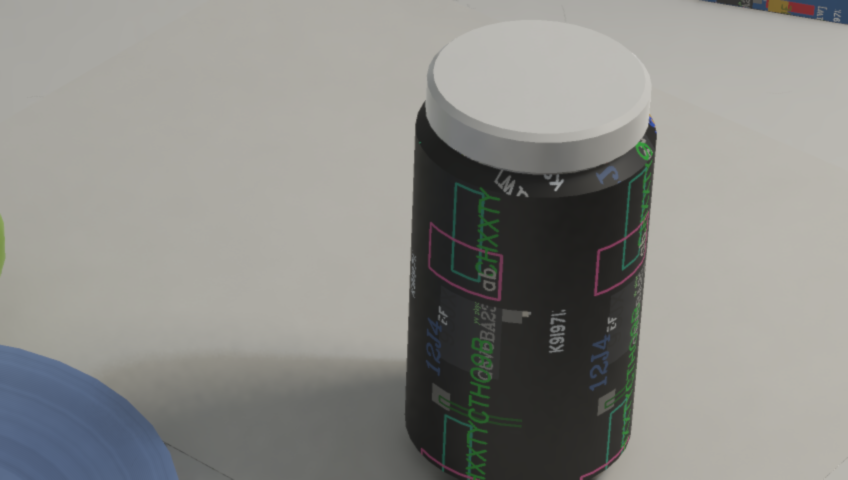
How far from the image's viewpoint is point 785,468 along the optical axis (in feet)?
3.541

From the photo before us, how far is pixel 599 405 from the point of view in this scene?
3.431 ft

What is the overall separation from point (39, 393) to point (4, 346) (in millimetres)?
24

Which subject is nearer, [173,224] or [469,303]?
[469,303]

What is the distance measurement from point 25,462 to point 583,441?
18.2 centimetres

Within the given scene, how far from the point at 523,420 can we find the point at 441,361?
0.032m

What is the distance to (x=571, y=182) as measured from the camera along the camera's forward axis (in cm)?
99.1

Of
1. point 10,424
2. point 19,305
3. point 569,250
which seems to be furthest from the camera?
point 19,305

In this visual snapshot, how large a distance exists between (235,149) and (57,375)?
175mm

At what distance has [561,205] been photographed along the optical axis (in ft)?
3.252

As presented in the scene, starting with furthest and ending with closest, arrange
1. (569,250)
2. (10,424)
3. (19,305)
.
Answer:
(19,305), (10,424), (569,250)

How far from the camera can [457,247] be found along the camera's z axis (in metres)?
1.010

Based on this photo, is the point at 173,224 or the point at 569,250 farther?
the point at 173,224

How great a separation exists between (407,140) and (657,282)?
12.6 centimetres

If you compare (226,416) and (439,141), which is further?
(226,416)

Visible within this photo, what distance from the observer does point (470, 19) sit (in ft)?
4.289

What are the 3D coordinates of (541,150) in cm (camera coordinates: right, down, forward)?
(3.6, -2.7, 98.2)

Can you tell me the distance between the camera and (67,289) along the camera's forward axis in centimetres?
114.9

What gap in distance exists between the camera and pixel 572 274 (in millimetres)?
1007

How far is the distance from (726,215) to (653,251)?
0.122 feet

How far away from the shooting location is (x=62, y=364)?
1.080m

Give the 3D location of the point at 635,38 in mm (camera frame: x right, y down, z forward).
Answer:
(85, -81, 1300)

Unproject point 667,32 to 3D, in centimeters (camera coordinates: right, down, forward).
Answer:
(9.8, -8.3, 130.5)
